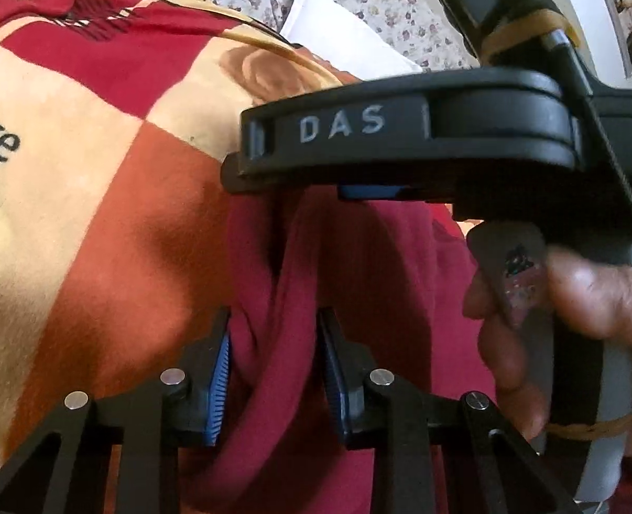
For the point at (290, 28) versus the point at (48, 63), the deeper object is the point at (290, 28).
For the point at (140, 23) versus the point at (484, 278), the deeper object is the point at (140, 23).
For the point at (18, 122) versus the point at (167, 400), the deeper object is the point at (18, 122).
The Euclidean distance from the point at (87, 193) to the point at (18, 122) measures 56 mm.
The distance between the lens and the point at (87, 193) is 115 mm.
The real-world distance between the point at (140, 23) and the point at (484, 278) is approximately 334 mm.
